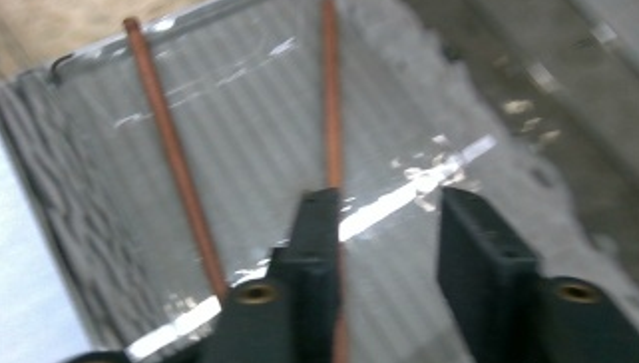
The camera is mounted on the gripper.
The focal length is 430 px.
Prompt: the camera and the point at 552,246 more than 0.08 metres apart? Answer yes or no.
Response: yes

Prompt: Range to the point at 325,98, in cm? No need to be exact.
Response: Its depth is about 22 centimetres.

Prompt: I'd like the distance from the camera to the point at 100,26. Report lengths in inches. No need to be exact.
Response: 9 inches from the camera.

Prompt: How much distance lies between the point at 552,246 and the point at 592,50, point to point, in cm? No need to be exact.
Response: Just about 9 centimetres.

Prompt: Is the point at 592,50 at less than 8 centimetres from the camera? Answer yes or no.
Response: no

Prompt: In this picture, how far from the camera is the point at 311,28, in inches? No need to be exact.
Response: The camera is 9 inches from the point at 311,28.

